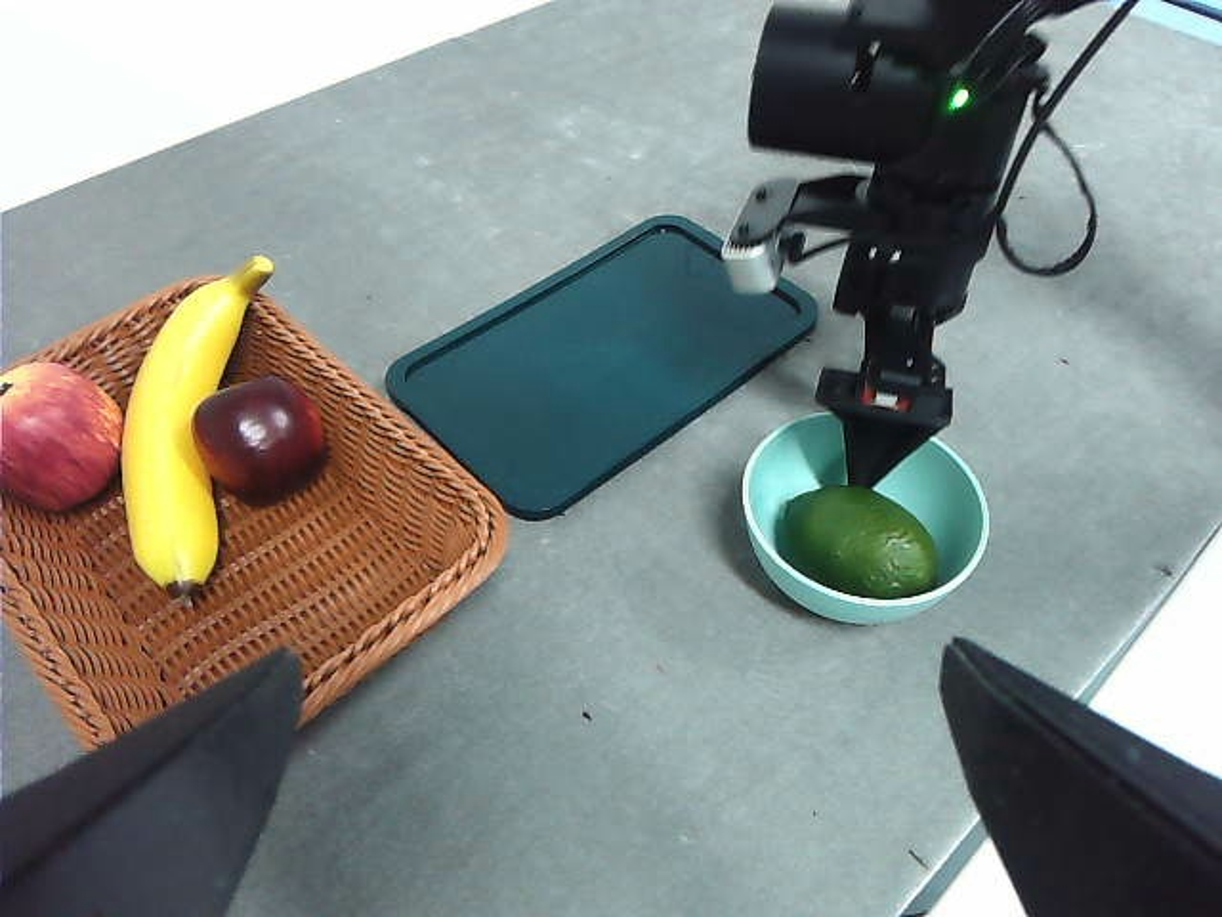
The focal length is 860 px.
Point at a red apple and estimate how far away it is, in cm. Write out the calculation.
Location: (56, 436)
Edge pixels: (62, 365), (62, 511)
Span in pixels = 511 - 365 = 146 px
Actual span ~ 7.5 cm
Depth = focal length * actual span / span in pixels = 860 * 7.5 / 146 = 44.2 cm
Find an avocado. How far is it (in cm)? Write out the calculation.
Location: (860, 541)
Edge pixels: (857, 486), (857, 595)
Span in pixels = 595 - 486 = 109 px
Actual span ~ 5.8 cm
Depth = focal length * actual span / span in pixels = 860 * 5.8 / 109 = 45.8 cm
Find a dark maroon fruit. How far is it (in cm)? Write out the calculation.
Location: (260, 436)
Edge pixels: (237, 387), (289, 491)
Span in pixels = sqrt((289 - 237)**2 + (491 - 387)**2) = 116 px
Actual span ~ 5.9 cm
Depth = focal length * actual span / span in pixels = 860 * 5.9 / 116 = 43.7 cm
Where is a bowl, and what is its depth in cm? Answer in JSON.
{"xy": [774, 488], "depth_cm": 47.5}
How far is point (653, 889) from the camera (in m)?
0.370
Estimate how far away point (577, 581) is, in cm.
46.2
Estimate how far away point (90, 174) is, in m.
0.694
